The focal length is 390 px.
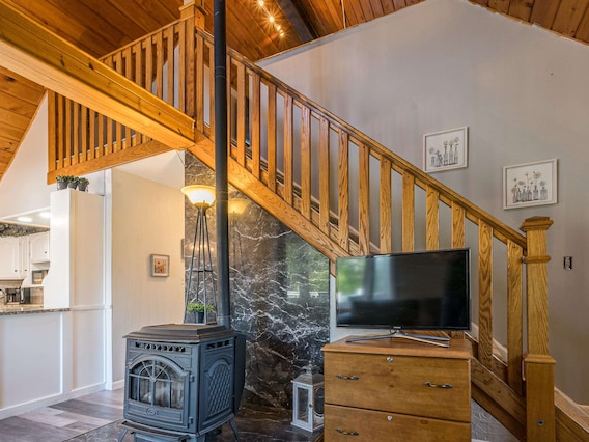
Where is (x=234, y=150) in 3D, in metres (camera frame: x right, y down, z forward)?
(-0.55, -0.65, 3.59)

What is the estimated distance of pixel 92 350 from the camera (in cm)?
424

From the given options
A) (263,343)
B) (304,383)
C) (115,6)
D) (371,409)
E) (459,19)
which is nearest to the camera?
(371,409)

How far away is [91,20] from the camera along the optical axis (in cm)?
485

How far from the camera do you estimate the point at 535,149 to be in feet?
11.9

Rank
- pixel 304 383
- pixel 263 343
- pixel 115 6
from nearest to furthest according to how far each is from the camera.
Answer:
1. pixel 304 383
2. pixel 263 343
3. pixel 115 6

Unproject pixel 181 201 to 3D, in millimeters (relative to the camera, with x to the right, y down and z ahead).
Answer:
(-1612, -275, 5513)

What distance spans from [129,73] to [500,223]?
12.8 ft

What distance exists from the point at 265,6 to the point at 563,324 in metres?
4.76

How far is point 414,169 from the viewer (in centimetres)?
282

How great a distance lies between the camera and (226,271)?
304 centimetres

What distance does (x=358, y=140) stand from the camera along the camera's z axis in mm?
3060

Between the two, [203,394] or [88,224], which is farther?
[88,224]

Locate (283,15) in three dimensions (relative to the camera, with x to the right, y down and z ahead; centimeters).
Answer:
(-15, -270, 511)

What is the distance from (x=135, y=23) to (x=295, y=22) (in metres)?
2.20

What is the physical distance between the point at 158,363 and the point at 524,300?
10.6ft

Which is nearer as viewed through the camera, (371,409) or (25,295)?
(371,409)

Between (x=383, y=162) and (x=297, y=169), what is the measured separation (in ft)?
5.80

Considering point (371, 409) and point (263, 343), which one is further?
point (263, 343)

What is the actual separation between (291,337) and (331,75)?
120 inches

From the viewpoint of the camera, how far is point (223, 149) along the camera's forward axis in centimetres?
317

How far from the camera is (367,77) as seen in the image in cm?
438

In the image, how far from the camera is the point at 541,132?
3611 millimetres
